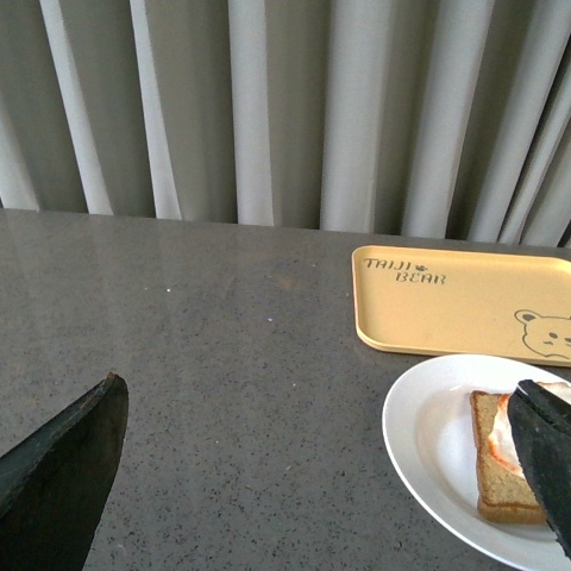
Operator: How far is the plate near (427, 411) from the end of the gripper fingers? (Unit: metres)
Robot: 0.335 m.
